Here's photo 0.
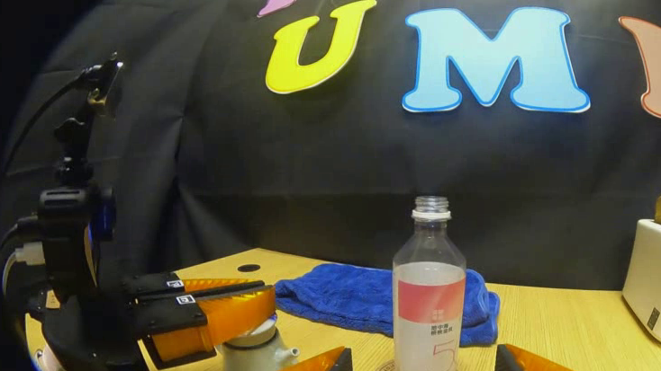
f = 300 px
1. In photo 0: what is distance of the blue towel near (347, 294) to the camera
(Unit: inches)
14.6 inches
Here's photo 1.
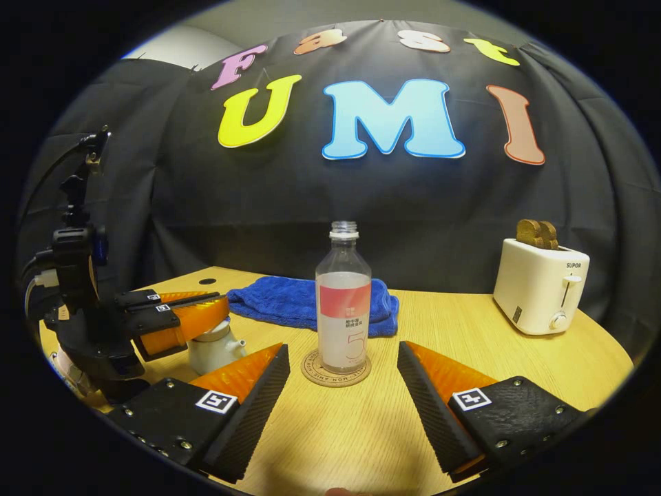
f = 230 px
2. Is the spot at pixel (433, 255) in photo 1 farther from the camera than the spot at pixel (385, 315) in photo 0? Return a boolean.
True
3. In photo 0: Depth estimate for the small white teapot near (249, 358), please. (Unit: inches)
7.6 inches
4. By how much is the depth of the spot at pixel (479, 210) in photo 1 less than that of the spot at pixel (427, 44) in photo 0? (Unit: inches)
4.2 inches
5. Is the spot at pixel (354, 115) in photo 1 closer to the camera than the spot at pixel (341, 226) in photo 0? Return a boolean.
True
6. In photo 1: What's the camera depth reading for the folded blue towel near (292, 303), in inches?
14.7 inches
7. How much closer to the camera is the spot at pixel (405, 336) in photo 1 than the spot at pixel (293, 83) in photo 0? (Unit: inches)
16.2 inches
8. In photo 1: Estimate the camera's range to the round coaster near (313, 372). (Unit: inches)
8.7 inches
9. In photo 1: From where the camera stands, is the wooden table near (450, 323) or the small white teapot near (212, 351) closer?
The small white teapot
